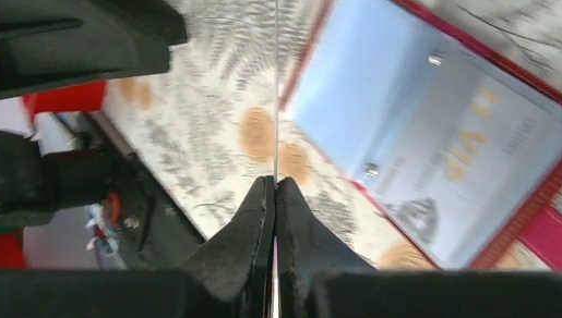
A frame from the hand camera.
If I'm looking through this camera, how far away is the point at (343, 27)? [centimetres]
About 25.8 cm from the camera.
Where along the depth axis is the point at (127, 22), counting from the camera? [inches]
About 6.8 in.
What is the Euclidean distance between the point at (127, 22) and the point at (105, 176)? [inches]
~14.4 in
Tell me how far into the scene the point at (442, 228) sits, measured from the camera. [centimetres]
Approximately 22.8 cm.
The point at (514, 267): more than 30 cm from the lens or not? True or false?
false
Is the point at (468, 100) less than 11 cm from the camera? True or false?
false
